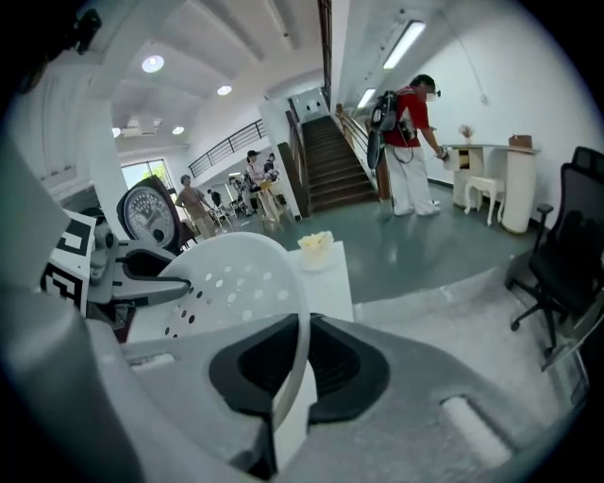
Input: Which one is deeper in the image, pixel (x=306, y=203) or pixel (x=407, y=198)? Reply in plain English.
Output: I think pixel (x=306, y=203).
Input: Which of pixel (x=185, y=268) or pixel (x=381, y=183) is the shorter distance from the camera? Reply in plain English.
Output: pixel (x=185, y=268)
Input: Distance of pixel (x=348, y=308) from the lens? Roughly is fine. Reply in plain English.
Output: About 0.3 m from the camera.
